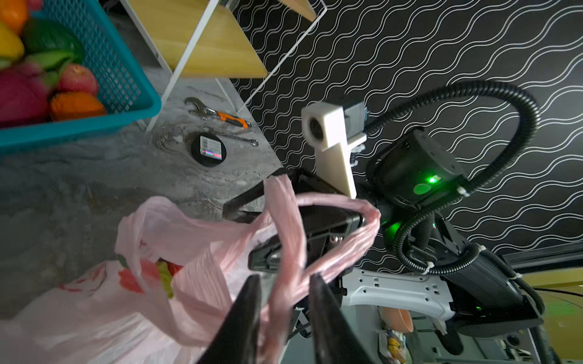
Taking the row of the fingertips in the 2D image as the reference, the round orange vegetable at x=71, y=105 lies above it.
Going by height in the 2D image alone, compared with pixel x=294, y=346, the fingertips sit higher.
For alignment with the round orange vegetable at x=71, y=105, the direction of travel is left.
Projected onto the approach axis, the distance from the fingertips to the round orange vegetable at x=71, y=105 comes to 24.0 cm.
